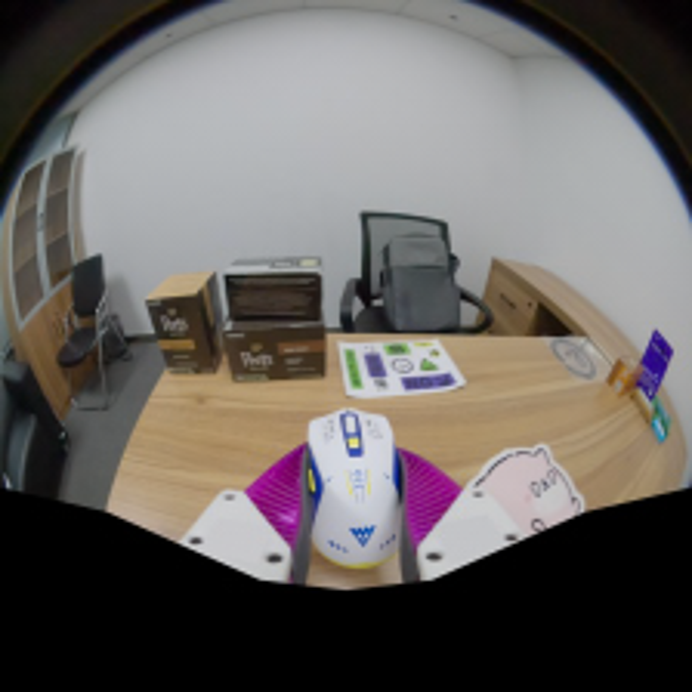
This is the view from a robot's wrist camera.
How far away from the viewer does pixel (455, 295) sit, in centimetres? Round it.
The camera is 108 cm from pixel (455, 295).
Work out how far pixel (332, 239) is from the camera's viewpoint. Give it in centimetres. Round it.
It's roughly 150 cm from the lens.
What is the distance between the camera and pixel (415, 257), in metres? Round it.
Roughly 1.06 m.
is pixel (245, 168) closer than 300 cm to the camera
yep
